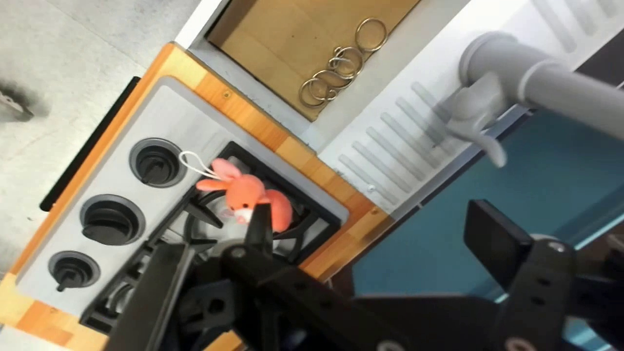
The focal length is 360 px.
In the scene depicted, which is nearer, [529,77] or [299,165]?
[529,77]

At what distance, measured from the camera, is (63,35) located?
82.0 centimetres

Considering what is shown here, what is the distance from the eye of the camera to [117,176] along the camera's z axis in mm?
322

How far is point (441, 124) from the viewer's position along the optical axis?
1.073 feet

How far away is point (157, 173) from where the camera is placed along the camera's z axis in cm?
31.6

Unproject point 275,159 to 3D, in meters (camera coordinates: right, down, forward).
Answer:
(-0.032, -0.015, 0.323)

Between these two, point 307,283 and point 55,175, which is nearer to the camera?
point 307,283

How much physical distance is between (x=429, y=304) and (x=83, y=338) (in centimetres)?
51.8

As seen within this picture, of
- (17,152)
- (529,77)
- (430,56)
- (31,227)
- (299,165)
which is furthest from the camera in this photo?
(31,227)

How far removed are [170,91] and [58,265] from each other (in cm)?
22.9

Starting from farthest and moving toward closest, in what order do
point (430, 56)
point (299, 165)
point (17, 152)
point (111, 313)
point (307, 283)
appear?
point (17, 152) > point (111, 313) > point (299, 165) > point (430, 56) > point (307, 283)

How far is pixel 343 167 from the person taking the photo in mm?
342

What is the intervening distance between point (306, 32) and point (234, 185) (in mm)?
177

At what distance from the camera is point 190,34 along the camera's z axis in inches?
11.91

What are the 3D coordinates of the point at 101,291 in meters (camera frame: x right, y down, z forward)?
(-0.231, 0.127, 0.394)

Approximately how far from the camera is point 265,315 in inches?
3.77

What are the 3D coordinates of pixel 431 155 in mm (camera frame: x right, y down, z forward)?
(115, -19, 341)

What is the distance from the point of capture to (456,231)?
0.909 ft

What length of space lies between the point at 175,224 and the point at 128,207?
4.5 centimetres

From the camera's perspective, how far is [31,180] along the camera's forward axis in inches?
38.95

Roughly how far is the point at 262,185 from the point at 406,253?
5.34 inches

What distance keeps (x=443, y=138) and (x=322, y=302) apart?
0.286m

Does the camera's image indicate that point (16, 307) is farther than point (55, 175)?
No
